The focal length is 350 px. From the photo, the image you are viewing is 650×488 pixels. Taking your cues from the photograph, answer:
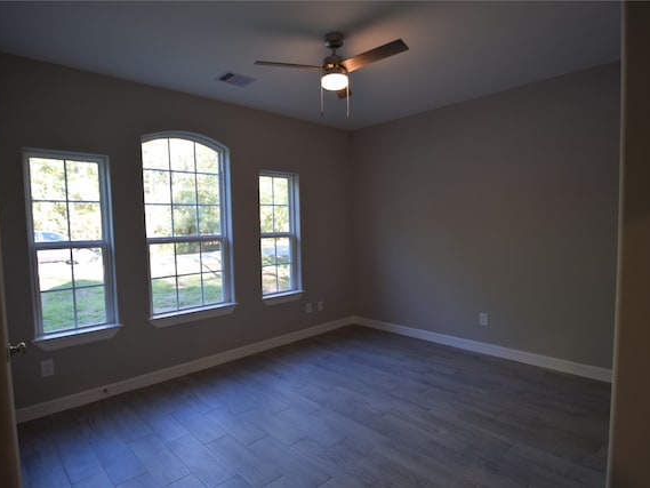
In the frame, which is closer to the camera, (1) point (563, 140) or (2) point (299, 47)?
(2) point (299, 47)

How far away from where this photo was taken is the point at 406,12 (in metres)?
2.17

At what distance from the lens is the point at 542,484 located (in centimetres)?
193

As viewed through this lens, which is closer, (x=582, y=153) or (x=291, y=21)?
(x=291, y=21)

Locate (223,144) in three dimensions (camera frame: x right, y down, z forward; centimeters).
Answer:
(-108, -105, 367)

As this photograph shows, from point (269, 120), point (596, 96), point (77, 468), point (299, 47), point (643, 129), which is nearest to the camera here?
point (643, 129)

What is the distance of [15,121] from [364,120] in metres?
3.48

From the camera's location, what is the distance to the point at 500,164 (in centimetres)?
366

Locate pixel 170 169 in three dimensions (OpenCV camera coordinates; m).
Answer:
(-1.53, -0.74, 3.41)

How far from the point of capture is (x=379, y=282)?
15.8 feet

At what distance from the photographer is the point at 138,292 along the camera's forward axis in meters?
3.14

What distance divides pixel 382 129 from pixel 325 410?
11.4 ft

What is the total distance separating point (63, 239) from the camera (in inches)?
110

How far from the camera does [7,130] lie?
2483 mm

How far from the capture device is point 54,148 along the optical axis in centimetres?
267

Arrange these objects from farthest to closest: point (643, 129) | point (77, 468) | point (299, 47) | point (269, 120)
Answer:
point (269, 120), point (299, 47), point (77, 468), point (643, 129)

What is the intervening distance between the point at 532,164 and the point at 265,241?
9.72 ft

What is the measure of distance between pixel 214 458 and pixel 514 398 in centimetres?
235

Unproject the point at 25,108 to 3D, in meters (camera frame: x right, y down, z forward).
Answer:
(-2.24, -1.02, 2.55)

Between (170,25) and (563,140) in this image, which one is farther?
(563,140)

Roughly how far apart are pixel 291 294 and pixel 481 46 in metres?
3.16

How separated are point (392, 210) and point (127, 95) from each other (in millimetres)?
3188

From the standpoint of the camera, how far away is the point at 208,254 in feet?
12.1
